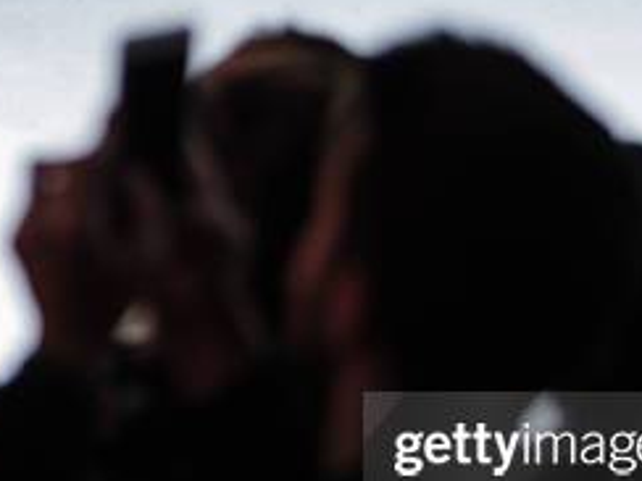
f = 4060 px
Input: What's the z-distance of the smartphone at (156, 103) from the camera? No need to be exact.
Output: ~9 ft.
